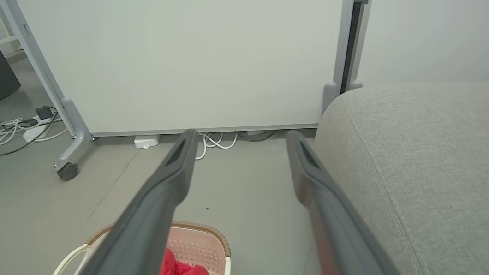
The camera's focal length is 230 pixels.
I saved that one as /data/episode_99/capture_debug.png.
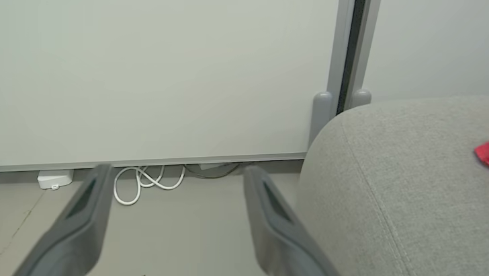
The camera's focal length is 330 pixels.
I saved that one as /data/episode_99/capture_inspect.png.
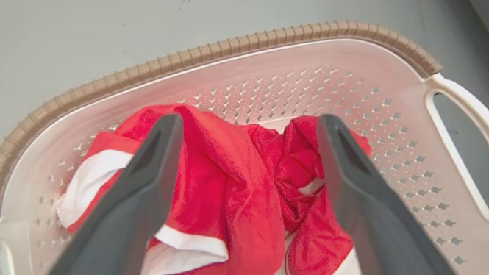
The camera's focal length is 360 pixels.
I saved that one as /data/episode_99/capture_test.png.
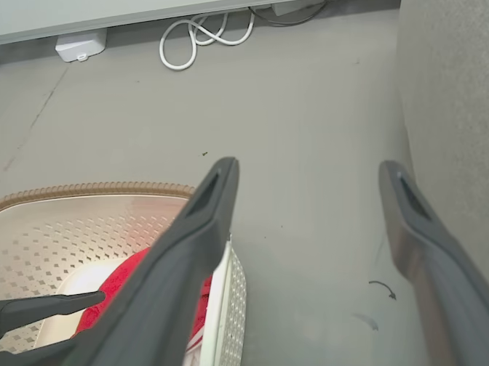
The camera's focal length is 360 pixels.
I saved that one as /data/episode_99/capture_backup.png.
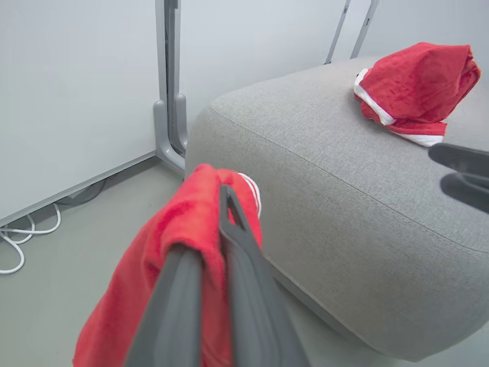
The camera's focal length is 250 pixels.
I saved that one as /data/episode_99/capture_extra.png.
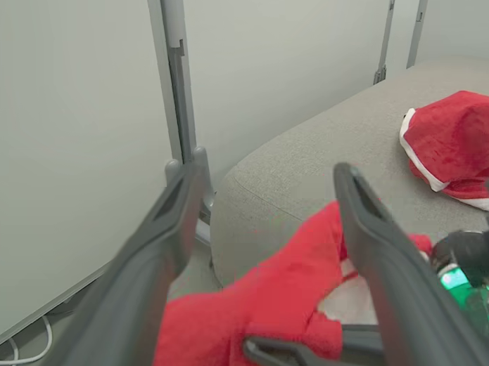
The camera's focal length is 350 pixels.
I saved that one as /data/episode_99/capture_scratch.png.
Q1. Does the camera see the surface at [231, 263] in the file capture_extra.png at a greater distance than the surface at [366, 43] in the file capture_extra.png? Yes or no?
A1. no

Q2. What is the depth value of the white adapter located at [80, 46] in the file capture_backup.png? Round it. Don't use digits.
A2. seventy-nine centimetres

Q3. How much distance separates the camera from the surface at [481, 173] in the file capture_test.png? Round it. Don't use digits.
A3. forty centimetres

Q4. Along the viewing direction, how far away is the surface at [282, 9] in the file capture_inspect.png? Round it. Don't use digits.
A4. sixty-seven centimetres

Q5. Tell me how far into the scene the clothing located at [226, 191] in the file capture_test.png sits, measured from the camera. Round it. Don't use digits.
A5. twenty-three centimetres

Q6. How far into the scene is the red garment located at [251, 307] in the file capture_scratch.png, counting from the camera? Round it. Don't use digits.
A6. sixteen centimetres

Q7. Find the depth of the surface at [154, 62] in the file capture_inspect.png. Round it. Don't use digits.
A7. seventy centimetres

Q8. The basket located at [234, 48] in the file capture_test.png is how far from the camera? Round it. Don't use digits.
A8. twenty-two centimetres

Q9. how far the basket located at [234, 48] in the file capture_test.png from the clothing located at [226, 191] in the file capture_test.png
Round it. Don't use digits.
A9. nine centimetres

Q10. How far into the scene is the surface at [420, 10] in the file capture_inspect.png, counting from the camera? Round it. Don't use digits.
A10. seventy centimetres

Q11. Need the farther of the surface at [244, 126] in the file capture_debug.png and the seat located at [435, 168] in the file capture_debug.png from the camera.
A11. the surface at [244, 126] in the file capture_debug.png

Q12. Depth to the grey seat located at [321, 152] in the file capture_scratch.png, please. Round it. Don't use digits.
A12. fifty-seven centimetres

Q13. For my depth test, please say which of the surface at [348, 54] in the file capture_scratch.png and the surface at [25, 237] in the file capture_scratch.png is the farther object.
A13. the surface at [348, 54] in the file capture_scratch.png

